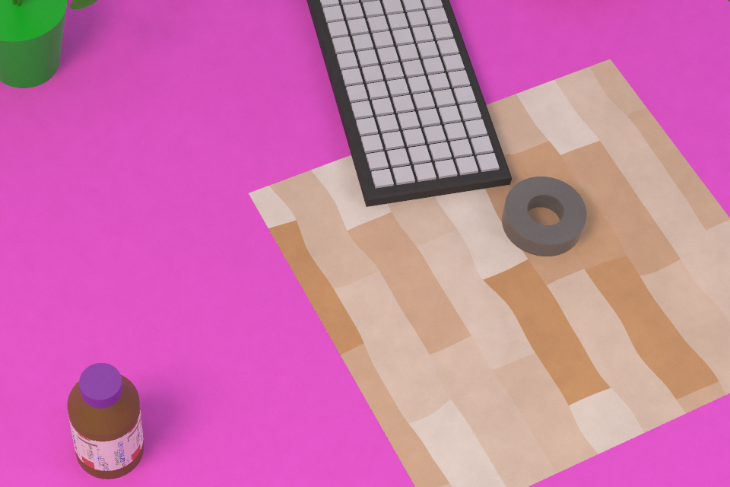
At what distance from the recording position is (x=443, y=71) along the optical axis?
141.3cm

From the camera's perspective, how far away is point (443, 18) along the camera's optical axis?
144.5 centimetres

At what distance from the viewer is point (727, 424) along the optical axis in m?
1.252

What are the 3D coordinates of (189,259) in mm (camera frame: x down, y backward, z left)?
(14, -1300, 146)

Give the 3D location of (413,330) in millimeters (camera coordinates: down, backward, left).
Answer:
(71, -1278, -40)

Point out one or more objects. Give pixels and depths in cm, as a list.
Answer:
- bottle (106, 422): 112.0 cm

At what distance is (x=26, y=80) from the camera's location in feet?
4.508

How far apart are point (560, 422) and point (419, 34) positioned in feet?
1.310

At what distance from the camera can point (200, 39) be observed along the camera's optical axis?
1432mm

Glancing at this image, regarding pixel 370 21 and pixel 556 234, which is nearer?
pixel 556 234

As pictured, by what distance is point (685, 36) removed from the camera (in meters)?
1.479

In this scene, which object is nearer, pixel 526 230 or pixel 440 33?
pixel 526 230

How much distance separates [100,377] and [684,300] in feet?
1.649

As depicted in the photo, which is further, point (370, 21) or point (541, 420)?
point (370, 21)

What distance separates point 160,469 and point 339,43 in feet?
1.446

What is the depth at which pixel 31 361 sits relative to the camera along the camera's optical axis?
4.056 feet

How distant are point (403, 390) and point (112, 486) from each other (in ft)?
0.789

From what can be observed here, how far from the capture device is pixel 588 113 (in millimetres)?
1418
